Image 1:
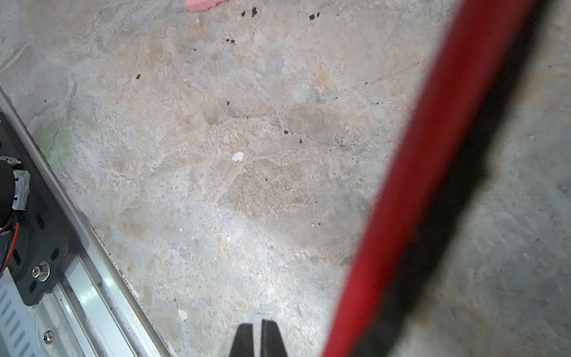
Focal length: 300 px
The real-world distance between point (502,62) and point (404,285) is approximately 12.2 centimetres.
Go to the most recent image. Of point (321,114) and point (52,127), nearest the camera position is point (321,114).
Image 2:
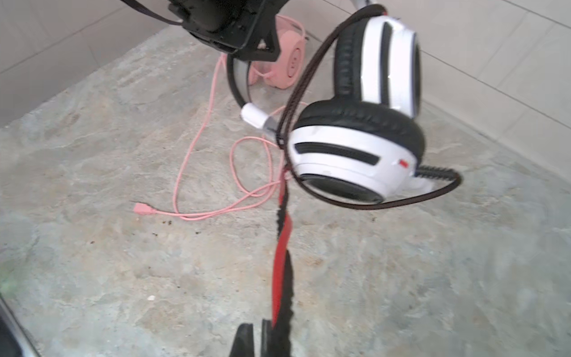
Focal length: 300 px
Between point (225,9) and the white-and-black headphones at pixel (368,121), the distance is 15.9 centimetres.
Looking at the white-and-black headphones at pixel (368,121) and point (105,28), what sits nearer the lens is the white-and-black headphones at pixel (368,121).
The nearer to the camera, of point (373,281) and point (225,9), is point (225,9).
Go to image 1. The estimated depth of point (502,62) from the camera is 16.9 centimetres.
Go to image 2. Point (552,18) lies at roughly 47.4 centimetres from the camera.
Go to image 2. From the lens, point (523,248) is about 51.1 centimetres away.
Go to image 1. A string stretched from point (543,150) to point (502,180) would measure 2.2 centimetres.
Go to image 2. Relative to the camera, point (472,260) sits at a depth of 49.0 centimetres.
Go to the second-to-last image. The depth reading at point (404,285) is 17.1 centimetres.
